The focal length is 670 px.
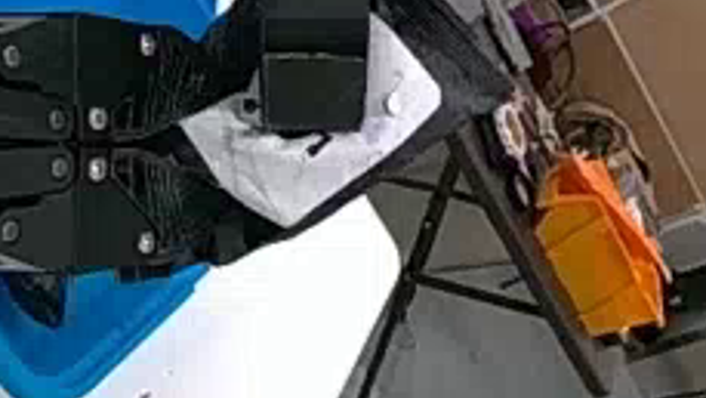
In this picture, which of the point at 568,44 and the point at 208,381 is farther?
the point at 568,44

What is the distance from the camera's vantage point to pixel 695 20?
9.662 feet

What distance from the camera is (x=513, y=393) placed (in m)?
2.765

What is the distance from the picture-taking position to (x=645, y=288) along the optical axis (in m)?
1.301

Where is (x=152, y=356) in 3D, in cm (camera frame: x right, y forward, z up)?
(-13.2, 48.0, -10.4)

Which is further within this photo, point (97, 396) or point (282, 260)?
point (282, 260)

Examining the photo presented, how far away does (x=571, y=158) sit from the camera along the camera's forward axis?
1.295 m

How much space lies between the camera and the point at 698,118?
3.105m

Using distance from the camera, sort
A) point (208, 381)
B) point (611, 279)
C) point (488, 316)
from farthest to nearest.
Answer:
1. point (488, 316)
2. point (611, 279)
3. point (208, 381)

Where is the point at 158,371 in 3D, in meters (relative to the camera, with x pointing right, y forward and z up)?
(-0.128, 0.479, -0.114)

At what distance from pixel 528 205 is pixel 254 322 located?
908 millimetres

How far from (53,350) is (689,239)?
4.601 m

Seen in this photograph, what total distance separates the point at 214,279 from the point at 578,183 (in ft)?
3.081

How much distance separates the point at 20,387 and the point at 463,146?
988mm

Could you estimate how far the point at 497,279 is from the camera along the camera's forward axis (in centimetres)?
273.9

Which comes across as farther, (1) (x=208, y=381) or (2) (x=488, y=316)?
(2) (x=488, y=316)

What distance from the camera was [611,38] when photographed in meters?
3.115

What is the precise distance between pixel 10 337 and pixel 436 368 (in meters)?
2.097

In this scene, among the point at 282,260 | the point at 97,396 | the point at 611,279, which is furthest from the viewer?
the point at 611,279

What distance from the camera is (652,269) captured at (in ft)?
4.425

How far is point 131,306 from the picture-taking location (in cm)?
40.1

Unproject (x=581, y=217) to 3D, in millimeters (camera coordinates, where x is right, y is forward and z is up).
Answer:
(445, 1270, -37)

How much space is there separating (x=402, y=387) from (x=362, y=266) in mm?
1518
